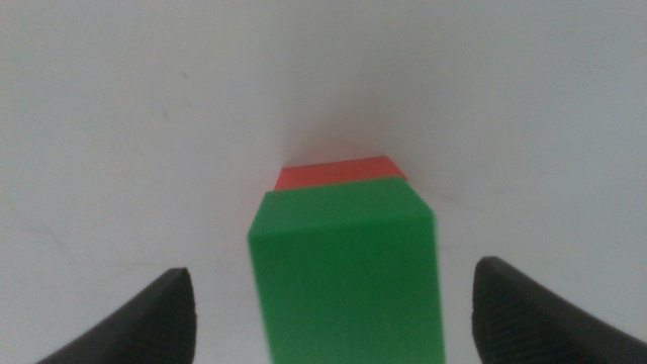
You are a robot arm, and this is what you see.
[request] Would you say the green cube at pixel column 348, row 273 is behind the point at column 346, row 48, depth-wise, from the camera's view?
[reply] nope
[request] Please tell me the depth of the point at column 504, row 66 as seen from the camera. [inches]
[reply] 7.7 in
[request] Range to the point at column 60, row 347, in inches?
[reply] 8.4 in
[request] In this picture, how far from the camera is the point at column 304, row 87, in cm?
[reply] 19.4 cm
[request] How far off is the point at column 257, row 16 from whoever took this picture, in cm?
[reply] 18.7 cm
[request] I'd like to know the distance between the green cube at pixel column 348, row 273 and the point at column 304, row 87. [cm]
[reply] 9.7 cm
